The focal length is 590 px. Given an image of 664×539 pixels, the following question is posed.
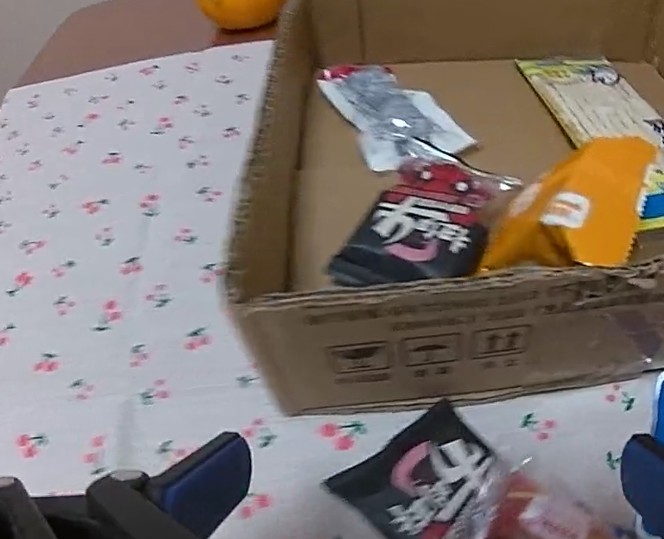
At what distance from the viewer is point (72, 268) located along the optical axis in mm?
310

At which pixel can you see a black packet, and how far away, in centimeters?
(435, 489), 19.4 centimeters

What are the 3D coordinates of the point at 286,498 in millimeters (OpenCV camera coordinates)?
(-20, 88, 216)

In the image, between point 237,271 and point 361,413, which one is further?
point 361,413

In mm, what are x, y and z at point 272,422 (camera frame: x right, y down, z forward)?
(-26, 63, 238)

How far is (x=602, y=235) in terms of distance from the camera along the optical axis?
0.18m

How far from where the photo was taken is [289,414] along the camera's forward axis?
235 mm

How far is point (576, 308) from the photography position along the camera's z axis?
0.593ft

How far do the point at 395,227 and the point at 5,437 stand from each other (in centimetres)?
21.3

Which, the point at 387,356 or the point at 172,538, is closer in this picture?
the point at 172,538

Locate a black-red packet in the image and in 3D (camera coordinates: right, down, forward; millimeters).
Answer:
[420, 233], at (37, -15, 247)

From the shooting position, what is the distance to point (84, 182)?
0.36 m

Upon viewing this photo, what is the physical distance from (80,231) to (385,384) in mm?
216

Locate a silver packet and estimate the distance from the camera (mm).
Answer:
[388,115], 310 mm

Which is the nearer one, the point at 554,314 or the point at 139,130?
the point at 554,314

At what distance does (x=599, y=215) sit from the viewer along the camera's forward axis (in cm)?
19.0

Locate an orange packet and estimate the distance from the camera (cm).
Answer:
[569,217], 19.0 cm

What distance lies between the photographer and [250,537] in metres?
0.21

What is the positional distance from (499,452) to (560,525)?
6.0 cm

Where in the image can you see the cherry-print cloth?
[50, 245]

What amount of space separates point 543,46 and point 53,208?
34.1cm

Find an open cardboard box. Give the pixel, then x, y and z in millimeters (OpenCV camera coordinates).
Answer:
(554, 323), at (74, 18, 187)

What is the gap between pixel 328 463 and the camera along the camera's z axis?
0.22 m
